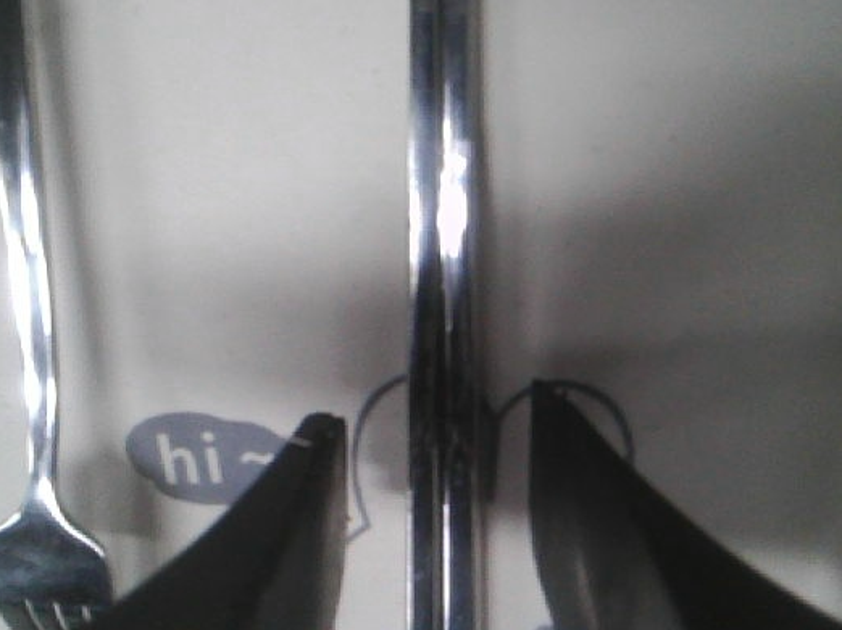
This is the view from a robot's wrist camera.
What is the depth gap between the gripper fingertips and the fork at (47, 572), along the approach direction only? I'd say 0.9 cm.
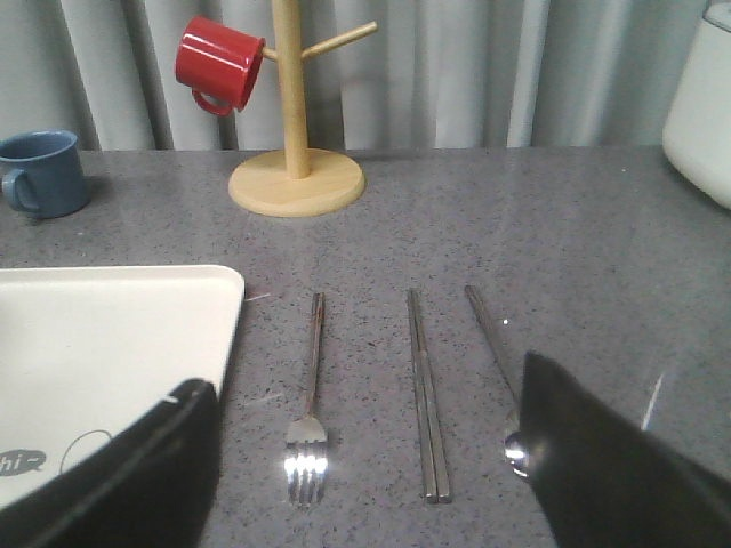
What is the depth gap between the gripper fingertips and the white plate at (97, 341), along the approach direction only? I'd say 26.8 cm.
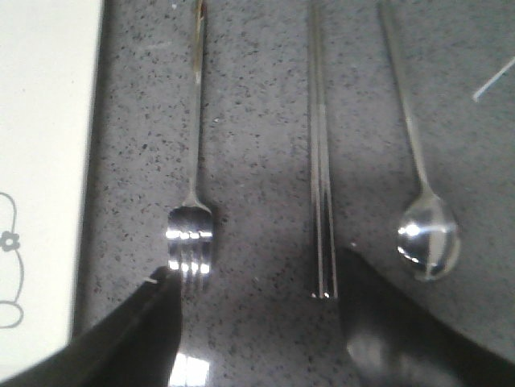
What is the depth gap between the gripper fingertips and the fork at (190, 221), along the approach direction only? I'd say 10.6 cm.
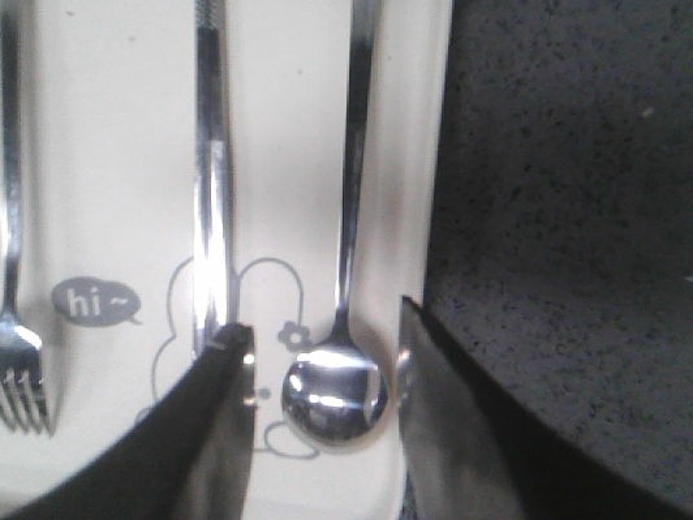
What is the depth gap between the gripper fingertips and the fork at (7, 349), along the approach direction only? I'd say 8.3 cm.
